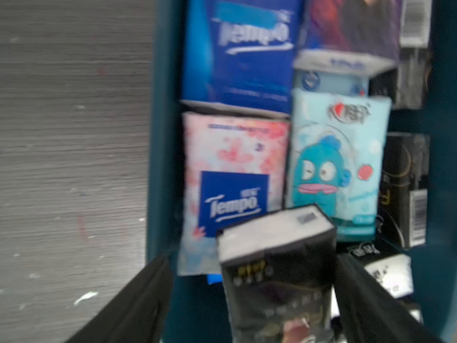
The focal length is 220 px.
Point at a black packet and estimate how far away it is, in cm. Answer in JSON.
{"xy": [403, 194], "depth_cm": 12.3}
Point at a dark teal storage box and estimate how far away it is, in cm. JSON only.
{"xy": [453, 117], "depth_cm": 11.4}
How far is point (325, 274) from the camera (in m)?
0.08
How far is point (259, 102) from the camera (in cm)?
10.0
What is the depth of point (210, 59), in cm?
9.5
